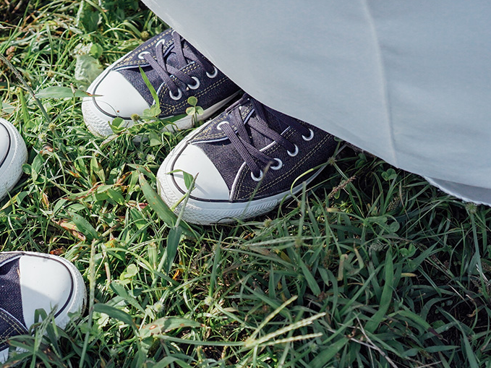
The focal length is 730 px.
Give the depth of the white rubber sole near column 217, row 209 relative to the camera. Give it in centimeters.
67.6 cm.

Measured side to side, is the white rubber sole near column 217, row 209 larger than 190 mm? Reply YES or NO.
NO.

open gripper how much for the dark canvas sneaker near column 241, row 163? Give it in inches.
4.0 in.

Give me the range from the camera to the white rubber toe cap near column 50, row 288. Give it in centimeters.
63.7 cm.

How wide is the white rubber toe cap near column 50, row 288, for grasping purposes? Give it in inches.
2.7 in.

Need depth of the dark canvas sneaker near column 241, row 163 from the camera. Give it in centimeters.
68.1 cm.

